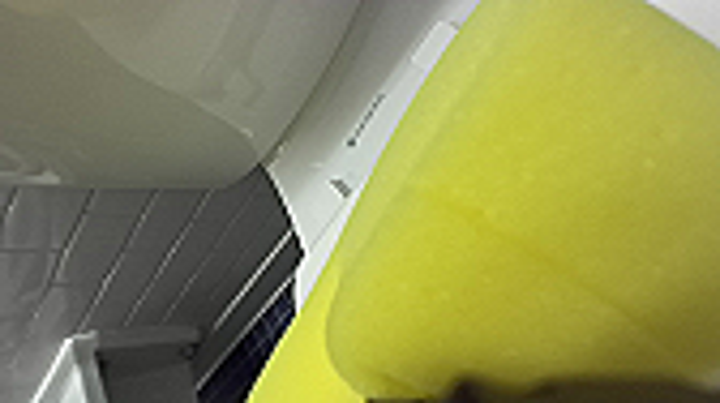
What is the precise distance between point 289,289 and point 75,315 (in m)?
0.449

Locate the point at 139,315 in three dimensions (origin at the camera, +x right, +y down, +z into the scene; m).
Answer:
(-0.426, 0.223, 0.755)

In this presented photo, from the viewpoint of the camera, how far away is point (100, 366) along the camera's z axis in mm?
745

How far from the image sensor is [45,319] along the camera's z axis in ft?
2.048

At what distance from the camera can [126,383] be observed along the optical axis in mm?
816

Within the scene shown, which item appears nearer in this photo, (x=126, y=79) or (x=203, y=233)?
(x=126, y=79)

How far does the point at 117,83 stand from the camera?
24.6 cm

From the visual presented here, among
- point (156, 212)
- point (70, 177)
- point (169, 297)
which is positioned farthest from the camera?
point (169, 297)

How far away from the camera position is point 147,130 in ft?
0.926

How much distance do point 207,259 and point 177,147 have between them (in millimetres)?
485

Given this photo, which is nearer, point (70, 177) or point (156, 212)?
point (70, 177)

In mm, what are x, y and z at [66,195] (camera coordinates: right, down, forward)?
(-373, -13, 489)

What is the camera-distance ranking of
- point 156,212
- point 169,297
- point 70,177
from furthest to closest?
point 169,297
point 156,212
point 70,177

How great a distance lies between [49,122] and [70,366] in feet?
2.077

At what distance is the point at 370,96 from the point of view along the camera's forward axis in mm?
303

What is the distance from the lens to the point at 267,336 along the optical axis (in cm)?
99.0

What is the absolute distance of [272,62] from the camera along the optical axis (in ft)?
0.964

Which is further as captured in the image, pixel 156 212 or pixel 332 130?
pixel 156 212

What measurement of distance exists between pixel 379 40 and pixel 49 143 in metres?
0.253

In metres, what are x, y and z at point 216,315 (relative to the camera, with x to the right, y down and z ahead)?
(-0.329, 0.271, 0.921)

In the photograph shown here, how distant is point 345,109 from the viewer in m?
0.319

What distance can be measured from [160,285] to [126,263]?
0.106 meters

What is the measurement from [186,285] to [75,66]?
61.8 centimetres
